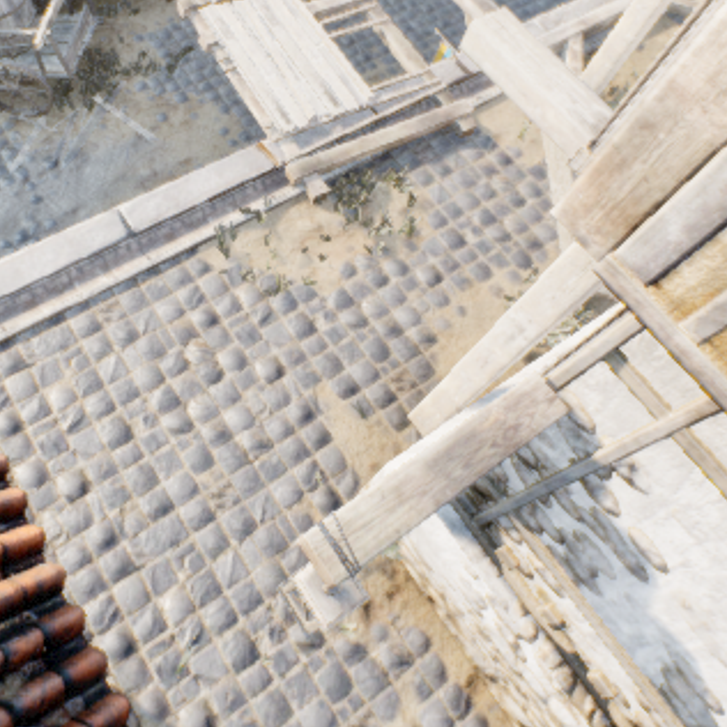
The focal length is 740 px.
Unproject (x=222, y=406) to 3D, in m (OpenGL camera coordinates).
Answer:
(-1.30, -0.36, -6.66)

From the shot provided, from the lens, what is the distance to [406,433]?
7.02 meters

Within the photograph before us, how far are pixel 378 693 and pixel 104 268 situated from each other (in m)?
4.33

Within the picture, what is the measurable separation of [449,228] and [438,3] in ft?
27.6

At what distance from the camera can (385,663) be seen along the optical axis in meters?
6.27

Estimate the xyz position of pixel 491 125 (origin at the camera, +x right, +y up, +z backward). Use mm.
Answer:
(1486, 2868, -8739)

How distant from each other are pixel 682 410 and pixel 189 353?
4442 mm

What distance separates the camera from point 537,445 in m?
4.57

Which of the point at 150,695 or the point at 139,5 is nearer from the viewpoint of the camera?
the point at 150,695

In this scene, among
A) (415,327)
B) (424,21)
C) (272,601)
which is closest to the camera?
(272,601)

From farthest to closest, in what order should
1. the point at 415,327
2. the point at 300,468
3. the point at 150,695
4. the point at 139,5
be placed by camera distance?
the point at 139,5, the point at 415,327, the point at 300,468, the point at 150,695

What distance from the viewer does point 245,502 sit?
21.0 ft

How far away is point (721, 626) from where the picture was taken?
4.15m

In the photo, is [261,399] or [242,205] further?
[242,205]

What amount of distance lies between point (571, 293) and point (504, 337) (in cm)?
81

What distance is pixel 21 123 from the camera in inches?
428

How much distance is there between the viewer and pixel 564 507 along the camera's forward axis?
4.69 metres

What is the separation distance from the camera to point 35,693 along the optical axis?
2729 mm

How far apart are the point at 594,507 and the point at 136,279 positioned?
4.50m

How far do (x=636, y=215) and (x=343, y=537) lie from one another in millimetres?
1834

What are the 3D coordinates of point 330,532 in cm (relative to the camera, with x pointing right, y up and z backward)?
(-17, -74, -348)

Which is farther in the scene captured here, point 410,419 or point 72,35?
point 72,35

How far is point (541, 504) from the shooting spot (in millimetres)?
4882
